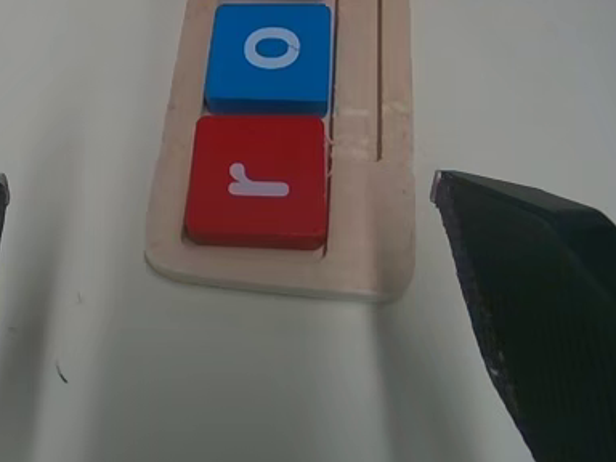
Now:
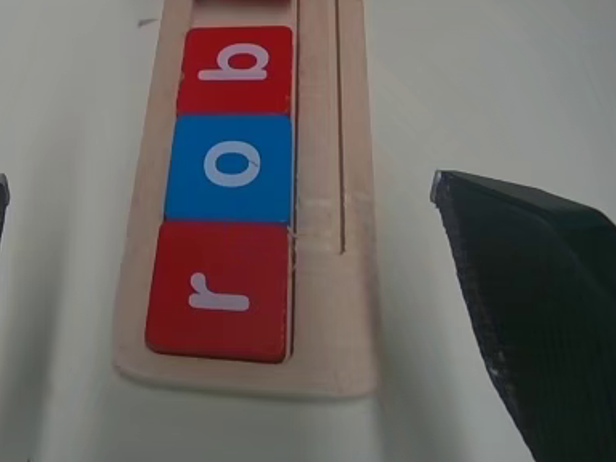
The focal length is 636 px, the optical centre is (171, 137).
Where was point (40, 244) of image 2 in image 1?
[73, 147]
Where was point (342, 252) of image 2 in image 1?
[378, 160]
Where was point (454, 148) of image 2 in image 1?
[495, 67]
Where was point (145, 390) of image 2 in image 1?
[175, 285]
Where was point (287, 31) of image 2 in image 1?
moved
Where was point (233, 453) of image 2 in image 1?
[262, 346]
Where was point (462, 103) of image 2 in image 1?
[505, 24]
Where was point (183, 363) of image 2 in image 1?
[216, 259]
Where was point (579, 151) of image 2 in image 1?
out of view
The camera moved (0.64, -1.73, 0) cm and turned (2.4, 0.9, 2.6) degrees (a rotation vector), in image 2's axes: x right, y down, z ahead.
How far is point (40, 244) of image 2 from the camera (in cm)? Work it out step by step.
In image 1: (73, 147)
Lens distortion: small
With the camera's turn undone = (73, 147) rotated by (-2.4, -0.9, -2.6) degrees = (64, 178)
Shift in y = 178 - 244 = -66 px
Pixels from centre = 178 - 137 = 41 px
Depth = (focal length * move down - pixels from centre * move ahead) / shift = (636 * (-1.73) - 41 * 0) / (-66) = (-1100.28 - 0) / (-66) = -1100.28 / (-66) = 16.7 cm
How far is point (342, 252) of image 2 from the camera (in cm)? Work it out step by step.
In image 1: (378, 160)
Lens distortion: small
With the camera's turn undone = (378, 160) rotated by (-2.4, -0.9, -2.6) degrees = (369, 177)
Shift in y = 177 - 252 = -75 px
Pixels from centre = 177 - 137 = 40 px
Depth = (focal length * move down - pixels from centre * move ahead) / shift = (636 * (-1.73) - 40 * 0) / (-75) = (-1100.28 - 0) / (-75) = -1100.28 / (-75) = 14.7 cm
